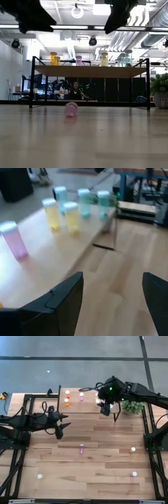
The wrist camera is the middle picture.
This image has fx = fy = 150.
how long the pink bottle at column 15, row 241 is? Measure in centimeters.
It's about 6.6 centimeters long.
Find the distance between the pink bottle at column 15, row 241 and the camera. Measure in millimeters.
Around 243 millimeters.
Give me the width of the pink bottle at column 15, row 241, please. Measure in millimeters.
Best guess: 24 millimeters.
